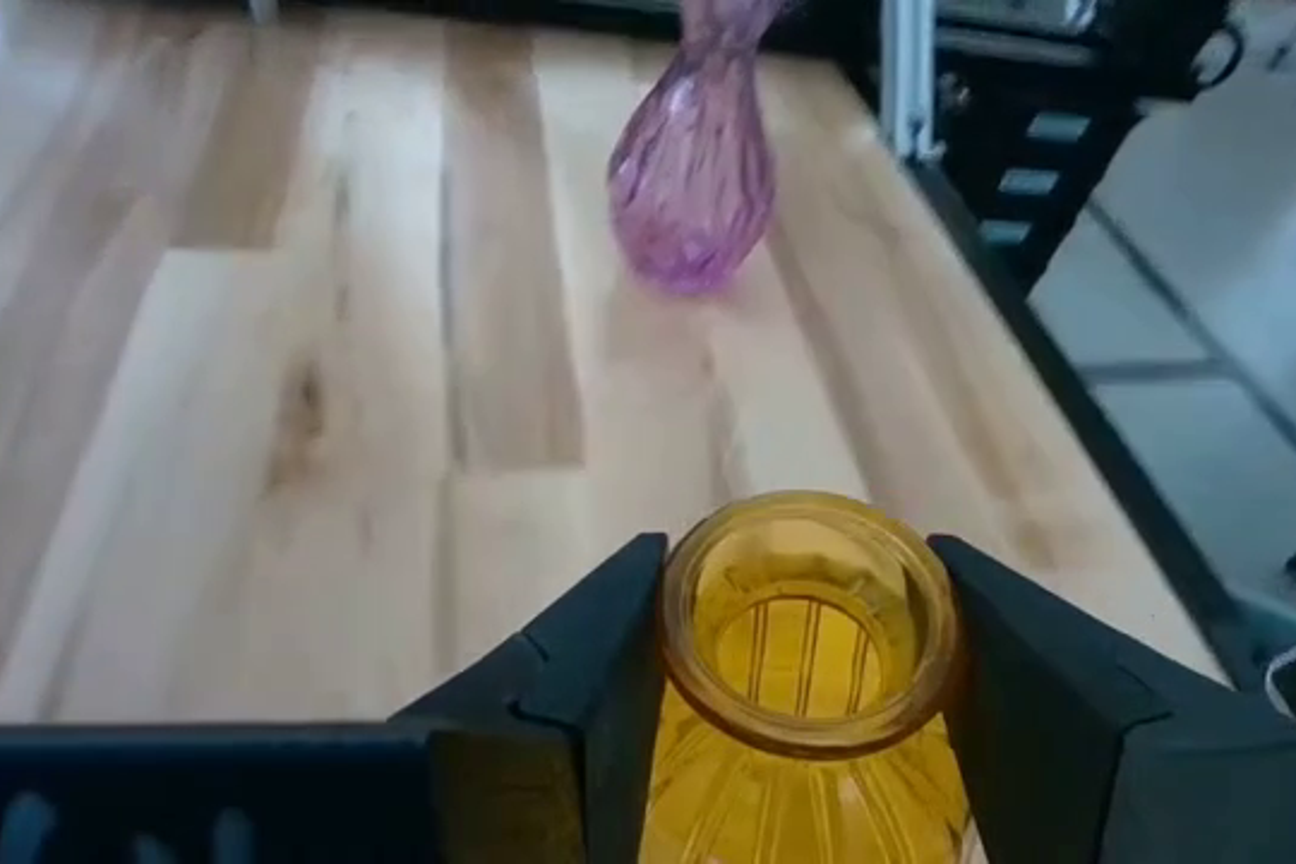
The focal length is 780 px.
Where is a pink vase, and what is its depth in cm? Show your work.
Pixel: (692, 178)
Opposite edges: (619, 134), (772, 151)
Span in the image = √((772 - 619)² + (151 - 134)²) = 154 px
Actual span ≈ 5.4 cm
Depth = focal length · actual span / span in the image = 780 · 5.4 / 154 = 27.4 cm
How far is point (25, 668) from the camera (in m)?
0.17
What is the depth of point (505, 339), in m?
0.27
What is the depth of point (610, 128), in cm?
37.5
